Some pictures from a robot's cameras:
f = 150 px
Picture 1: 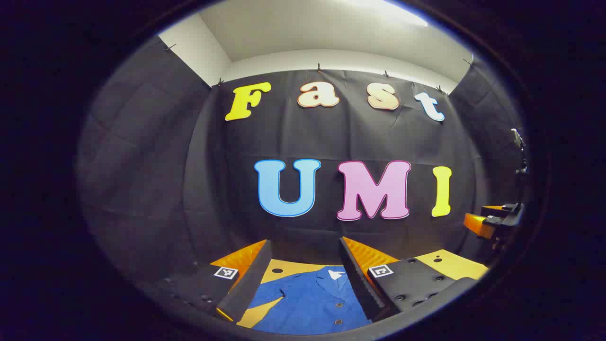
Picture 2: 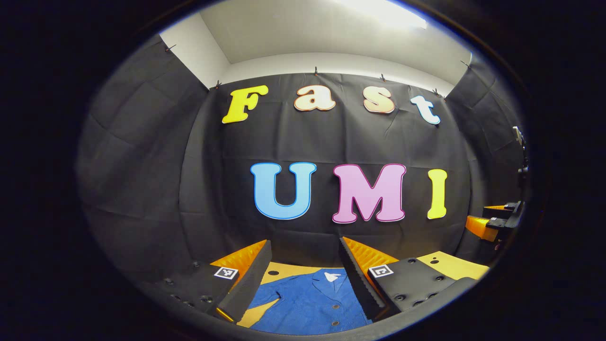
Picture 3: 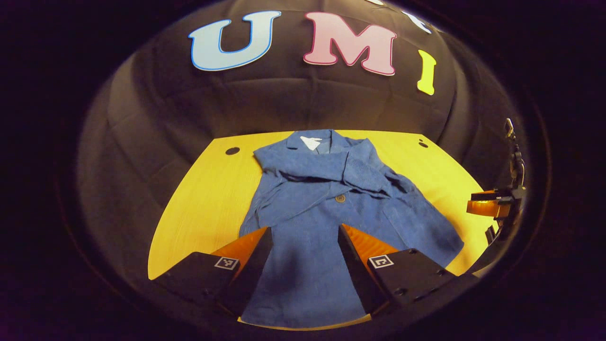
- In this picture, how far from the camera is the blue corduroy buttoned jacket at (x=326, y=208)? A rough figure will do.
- ~287 mm
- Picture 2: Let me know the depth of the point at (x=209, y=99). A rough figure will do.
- ~879 mm
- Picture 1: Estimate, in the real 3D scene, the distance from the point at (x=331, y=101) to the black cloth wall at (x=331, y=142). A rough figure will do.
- ~294 mm
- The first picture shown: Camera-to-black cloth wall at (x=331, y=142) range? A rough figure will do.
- ~717 mm
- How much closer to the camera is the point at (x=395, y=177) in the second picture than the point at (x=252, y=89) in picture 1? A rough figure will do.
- 235 mm
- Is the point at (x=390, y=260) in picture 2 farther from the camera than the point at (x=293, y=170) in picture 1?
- No
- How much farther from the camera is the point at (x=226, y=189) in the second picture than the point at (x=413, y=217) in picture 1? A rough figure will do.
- 252 mm
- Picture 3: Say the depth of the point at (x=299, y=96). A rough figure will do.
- ~496 mm
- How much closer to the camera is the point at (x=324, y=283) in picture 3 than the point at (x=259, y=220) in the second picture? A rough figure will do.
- 573 mm
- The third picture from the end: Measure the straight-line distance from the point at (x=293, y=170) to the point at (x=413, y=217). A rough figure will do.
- ~652 mm
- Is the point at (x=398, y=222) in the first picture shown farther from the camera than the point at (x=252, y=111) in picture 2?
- No
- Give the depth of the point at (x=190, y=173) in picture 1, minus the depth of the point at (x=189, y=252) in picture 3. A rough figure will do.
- 532 mm
